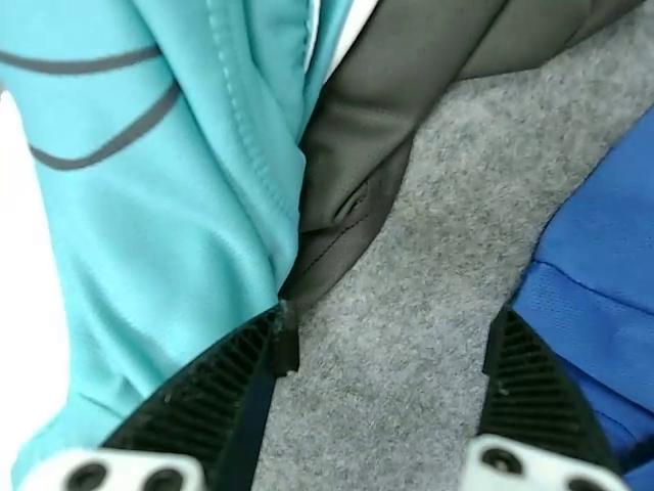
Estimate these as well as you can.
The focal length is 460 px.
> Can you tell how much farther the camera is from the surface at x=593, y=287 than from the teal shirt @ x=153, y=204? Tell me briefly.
Approximately 5.6 centimetres.
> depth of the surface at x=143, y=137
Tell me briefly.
Depth: 10.1 centimetres.
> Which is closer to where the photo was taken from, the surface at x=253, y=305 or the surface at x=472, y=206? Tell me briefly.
Closer: the surface at x=253, y=305
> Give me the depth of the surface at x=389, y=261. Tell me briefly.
Somewhere near 17.8 centimetres.
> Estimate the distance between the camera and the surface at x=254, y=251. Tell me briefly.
It's roughly 12.5 centimetres from the lens.
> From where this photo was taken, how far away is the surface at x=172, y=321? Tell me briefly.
Approximately 12.1 centimetres.
